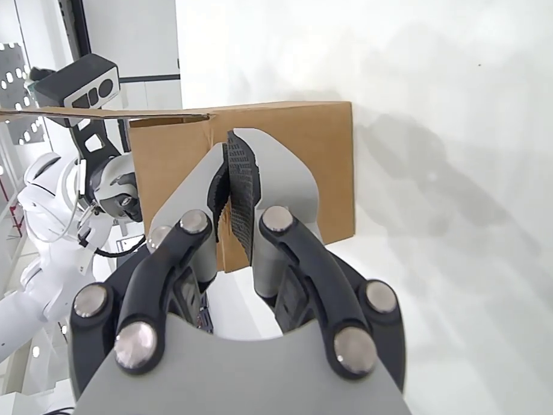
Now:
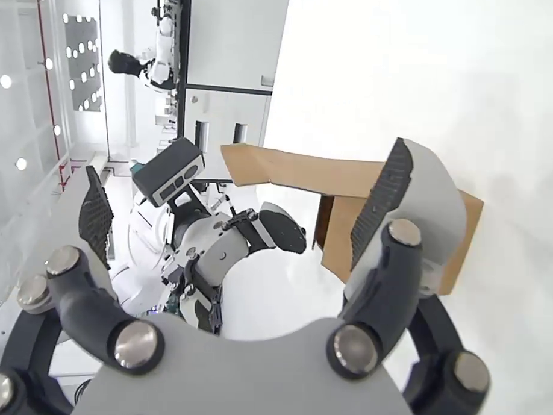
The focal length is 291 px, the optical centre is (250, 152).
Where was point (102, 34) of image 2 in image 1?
[29, 58]
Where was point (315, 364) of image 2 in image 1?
on the gripper
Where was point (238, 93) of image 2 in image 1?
[157, 81]
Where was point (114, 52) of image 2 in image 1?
[34, 70]
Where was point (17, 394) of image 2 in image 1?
on the gripper
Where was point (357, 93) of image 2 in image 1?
[230, 30]
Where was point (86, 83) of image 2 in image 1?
[22, 114]
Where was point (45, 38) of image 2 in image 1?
out of view
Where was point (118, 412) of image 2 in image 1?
on the gripper
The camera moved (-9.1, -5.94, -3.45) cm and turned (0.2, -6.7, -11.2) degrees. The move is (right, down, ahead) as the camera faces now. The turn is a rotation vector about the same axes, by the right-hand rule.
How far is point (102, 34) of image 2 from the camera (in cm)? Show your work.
In image 1: (29, 58)
Lens distortion: small
With the camera's turn undone = (29, 58) rotated by (-0.2, 6.7, 11.2) degrees = (99, 31)
Parallax in x = 99 - 102 = -3 px, too small to triangulate
Depth ≈ 612.0 cm
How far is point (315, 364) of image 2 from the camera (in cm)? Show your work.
In image 1: it moves with the camera, so can't triangulate
Depth ≈ 5.5 cm
